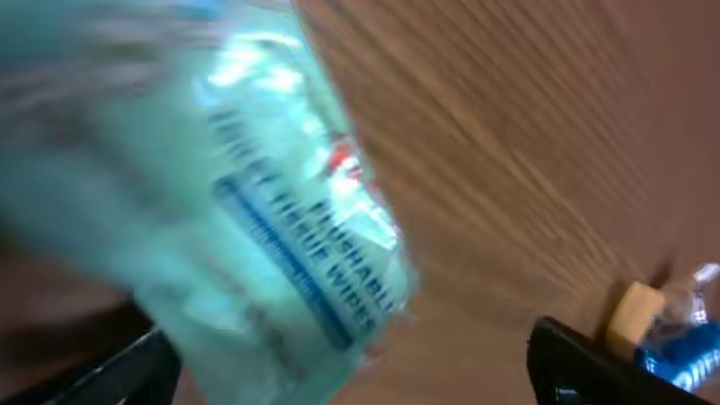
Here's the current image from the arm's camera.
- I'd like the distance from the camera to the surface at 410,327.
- approximately 0.179 metres
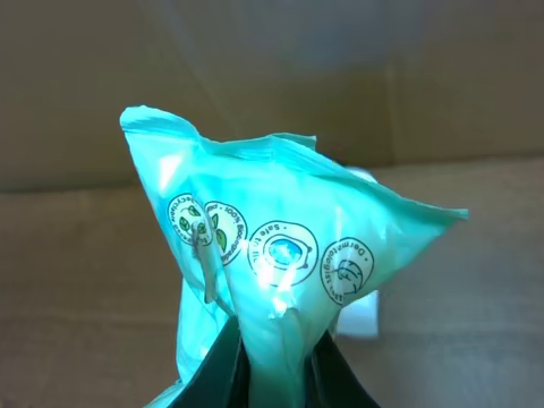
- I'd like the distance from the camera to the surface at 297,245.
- approximately 0.083 metres
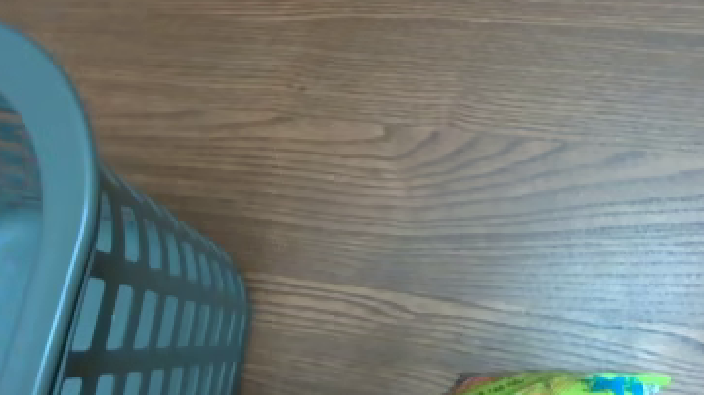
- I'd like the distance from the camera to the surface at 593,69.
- approximately 0.458 metres
